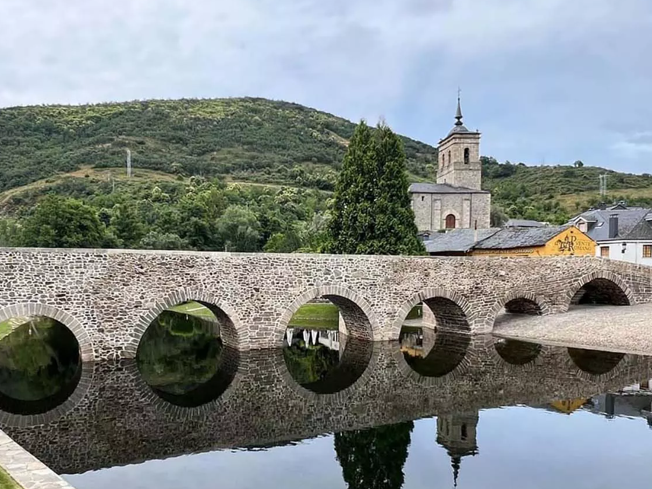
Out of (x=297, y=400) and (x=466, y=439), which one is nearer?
(x=466, y=439)

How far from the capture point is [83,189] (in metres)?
62.4

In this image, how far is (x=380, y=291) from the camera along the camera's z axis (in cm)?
2310

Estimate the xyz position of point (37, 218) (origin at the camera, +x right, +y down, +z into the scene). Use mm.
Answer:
(-19046, -1702, 35686)

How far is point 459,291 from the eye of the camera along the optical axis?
80.5ft

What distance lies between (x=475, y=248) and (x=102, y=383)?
29.1 meters

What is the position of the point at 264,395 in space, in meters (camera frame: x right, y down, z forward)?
(-1.79, 4.36, 15.57)

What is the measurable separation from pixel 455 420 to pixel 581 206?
75.0 meters

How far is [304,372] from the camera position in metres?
18.9

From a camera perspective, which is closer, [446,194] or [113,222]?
[113,222]

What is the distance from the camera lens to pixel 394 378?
17.8m

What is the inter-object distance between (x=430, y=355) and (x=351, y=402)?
24.7 ft

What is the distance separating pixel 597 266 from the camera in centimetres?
2737

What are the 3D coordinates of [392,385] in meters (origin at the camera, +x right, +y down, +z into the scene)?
(2.07, 4.41, 16.96)

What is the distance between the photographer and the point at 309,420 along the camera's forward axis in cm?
1360

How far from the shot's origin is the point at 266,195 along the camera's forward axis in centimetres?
6681

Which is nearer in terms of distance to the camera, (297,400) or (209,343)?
(297,400)

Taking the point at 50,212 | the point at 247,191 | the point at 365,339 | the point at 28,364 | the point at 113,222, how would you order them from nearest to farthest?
the point at 28,364 → the point at 365,339 → the point at 50,212 → the point at 113,222 → the point at 247,191

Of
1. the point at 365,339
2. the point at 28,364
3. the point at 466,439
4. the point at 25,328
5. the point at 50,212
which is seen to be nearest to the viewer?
the point at 466,439

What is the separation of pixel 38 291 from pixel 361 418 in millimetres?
11065

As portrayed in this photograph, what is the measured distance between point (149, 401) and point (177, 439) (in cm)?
324

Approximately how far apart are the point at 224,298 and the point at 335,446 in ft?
31.0

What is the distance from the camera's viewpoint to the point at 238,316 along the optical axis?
20.5m
